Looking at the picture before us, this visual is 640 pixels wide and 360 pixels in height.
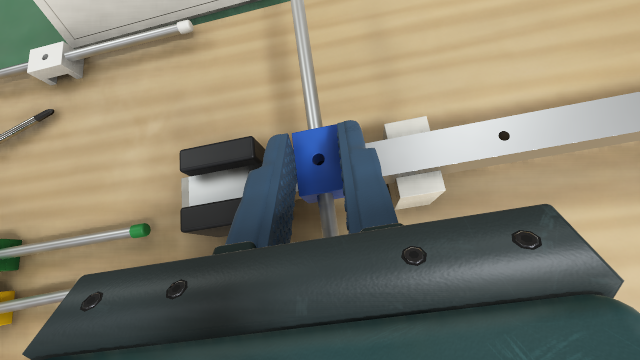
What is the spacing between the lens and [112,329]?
6.0cm

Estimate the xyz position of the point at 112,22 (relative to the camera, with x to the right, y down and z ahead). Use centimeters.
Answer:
(-19.6, -14.9, 28.3)

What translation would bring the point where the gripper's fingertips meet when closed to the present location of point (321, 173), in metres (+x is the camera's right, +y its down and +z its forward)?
(0.002, 0.015, -0.005)

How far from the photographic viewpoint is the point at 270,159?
129 mm

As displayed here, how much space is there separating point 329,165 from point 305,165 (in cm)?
1.2

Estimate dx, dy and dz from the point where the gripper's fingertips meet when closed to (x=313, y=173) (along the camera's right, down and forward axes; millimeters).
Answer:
(-1, 15, -5)

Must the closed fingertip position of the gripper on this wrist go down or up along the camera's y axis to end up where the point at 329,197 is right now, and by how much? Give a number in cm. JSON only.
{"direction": "down", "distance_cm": 2.6}

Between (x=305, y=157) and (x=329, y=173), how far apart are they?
0.049 feet

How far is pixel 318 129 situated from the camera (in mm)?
153

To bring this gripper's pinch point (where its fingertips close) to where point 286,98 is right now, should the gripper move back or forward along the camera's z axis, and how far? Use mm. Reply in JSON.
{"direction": "forward", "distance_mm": 86}

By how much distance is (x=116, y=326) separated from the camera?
60 millimetres

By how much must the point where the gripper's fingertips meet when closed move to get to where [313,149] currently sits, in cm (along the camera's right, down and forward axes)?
(-0.2, 0.2, -0.1)

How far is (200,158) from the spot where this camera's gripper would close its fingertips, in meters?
0.067

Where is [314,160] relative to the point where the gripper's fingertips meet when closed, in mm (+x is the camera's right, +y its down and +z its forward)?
(-1, 8, 2)

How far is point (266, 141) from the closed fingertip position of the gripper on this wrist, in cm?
8.9

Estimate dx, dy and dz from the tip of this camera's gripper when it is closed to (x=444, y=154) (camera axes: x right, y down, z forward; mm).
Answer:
(67, 4, 5)

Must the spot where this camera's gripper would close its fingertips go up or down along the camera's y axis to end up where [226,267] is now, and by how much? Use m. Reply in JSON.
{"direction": "down", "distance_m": 0.037}

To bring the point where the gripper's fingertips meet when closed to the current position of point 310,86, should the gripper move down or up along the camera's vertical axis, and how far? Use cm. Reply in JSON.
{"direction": "up", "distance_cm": 3.3}

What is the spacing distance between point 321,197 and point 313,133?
33mm

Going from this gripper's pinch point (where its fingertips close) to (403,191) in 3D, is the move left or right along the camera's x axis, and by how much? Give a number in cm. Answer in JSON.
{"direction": "right", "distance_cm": 4.7}
